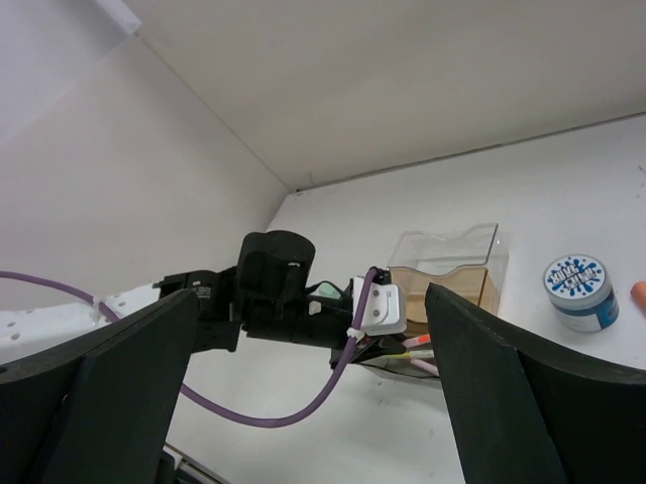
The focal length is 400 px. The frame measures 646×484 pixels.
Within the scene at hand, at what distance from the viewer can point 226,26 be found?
2.708ft

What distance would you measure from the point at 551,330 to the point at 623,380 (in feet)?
1.61

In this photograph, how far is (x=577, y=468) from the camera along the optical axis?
6.4 cm

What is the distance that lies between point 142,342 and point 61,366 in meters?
0.03

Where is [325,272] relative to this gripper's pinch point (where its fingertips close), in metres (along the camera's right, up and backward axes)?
(0.006, -0.038, -0.680)

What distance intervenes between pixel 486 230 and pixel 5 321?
0.64 meters

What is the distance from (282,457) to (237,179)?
73.6 centimetres

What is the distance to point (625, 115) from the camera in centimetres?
64.1

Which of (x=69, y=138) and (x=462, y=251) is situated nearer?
(x=462, y=251)

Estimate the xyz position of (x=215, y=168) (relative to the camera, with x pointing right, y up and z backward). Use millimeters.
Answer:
(-292, 203, -1062)

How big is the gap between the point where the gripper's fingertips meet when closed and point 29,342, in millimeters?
359

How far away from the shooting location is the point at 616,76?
0.60 m

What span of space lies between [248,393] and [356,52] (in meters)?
0.67

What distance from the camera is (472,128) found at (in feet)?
2.57

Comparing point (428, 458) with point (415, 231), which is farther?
point (415, 231)

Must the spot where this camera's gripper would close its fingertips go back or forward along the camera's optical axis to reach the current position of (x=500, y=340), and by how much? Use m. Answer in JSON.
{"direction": "back", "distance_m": 0.059}

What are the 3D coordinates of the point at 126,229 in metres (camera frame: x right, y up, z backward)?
(-0.444, 0.035, -0.888)

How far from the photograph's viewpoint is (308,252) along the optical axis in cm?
38.7

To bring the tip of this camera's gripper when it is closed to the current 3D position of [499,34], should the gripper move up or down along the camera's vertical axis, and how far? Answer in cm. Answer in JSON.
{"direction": "up", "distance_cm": 35.1}

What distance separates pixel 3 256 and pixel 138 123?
39.8 cm

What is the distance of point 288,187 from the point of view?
3.993 ft

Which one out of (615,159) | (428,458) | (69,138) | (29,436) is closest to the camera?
(29,436)

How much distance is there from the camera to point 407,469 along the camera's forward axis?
48.0 cm

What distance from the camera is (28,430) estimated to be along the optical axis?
6.6 cm

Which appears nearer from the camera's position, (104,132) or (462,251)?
(462,251)

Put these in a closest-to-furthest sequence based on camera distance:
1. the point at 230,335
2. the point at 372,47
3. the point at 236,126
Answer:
the point at 230,335
the point at 372,47
the point at 236,126

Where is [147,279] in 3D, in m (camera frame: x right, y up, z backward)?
(-0.407, -0.080, -0.912)
